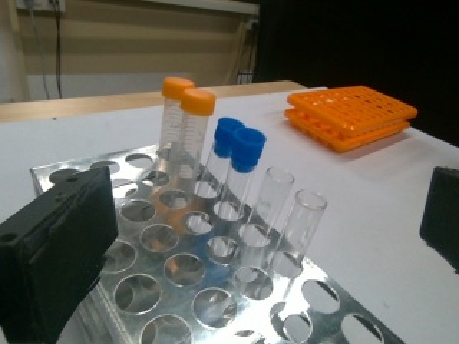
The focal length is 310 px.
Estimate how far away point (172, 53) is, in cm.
170.7
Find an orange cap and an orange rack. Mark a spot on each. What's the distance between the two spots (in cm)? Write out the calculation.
Orange cap: at (198, 101), depth ≈ 18.2 cm
Orange rack: at (347, 116), depth ≈ 45.9 cm
Offset in the image plane ≈ 19.2 cm
Depth offset = 45.9 − 18.2 = 27.7 cm
Total distance = √(offset in the image plane² + depth offset²) = √(19.2² + 27.7²) = 33.7 cm
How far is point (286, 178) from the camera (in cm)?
15.9
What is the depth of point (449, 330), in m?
0.23
